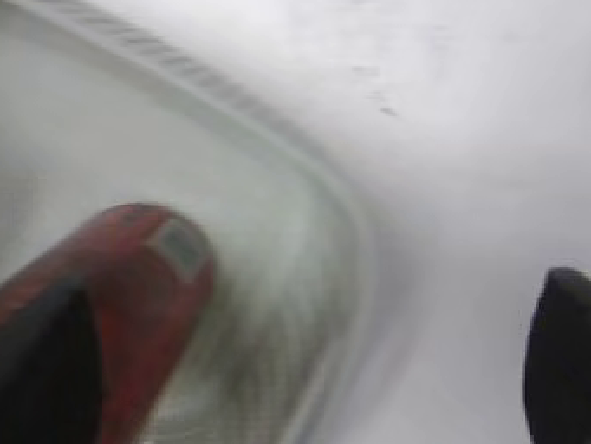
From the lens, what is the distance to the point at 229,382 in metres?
0.339

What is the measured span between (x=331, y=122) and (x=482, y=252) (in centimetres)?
7.6

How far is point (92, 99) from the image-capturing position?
33.1cm

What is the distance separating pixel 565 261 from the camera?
0.320m

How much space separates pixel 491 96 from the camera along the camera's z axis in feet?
1.033

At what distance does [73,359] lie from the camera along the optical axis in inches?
4.30

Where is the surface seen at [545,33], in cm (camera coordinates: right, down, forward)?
(9.3, -7.0, 30.9)

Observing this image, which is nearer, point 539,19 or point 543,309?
point 543,309

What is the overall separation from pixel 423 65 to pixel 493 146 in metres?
0.040

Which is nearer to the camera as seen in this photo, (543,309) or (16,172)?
(543,309)

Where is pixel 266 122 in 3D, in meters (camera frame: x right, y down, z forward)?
(-0.011, -0.038, 0.321)

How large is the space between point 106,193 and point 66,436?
236 millimetres

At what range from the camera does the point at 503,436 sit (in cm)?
33.2

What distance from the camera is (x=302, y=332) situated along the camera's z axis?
0.333 m

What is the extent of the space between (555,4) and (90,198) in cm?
19.2

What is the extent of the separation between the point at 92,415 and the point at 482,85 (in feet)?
0.757

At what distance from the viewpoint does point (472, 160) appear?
31.9 cm

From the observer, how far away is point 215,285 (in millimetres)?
335

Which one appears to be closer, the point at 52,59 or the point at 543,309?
the point at 543,309

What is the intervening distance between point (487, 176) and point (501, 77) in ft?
0.123

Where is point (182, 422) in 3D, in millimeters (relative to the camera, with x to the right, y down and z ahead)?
(-44, 79, 344)
